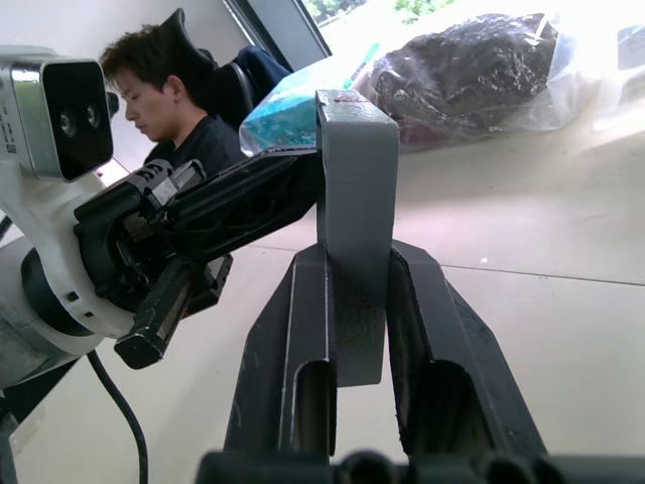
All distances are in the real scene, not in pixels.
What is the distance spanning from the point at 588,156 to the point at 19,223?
1.200 feet

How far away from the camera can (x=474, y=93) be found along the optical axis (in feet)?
1.243

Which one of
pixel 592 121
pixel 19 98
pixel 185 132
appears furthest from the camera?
pixel 185 132

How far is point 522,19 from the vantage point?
1.102ft

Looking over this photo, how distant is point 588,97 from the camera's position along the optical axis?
1.133ft

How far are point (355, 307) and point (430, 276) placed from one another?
0.071 ft

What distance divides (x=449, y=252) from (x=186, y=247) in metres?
0.236

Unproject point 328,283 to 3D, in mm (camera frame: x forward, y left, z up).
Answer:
(78, -1, -9)

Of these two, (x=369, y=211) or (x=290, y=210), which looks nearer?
(x=369, y=211)

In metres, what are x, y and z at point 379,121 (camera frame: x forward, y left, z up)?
(0.084, -0.012, 0.025)

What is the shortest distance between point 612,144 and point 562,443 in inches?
9.19

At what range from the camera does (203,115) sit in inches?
41.88

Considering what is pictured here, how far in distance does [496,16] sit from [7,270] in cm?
40.4

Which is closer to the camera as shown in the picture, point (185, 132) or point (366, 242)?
point (366, 242)

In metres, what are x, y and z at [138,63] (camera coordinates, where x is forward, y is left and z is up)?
(1.027, 0.486, 0.464)

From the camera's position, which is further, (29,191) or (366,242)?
(29,191)

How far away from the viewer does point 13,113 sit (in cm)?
13.0

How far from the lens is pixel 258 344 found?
0.066 metres

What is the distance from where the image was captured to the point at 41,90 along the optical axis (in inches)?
5.03

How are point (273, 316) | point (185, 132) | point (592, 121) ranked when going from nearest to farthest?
point (273, 316) < point (592, 121) < point (185, 132)

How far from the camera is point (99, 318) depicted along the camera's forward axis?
159 mm

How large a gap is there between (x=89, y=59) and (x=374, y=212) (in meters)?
0.132

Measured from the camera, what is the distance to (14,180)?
0.139m
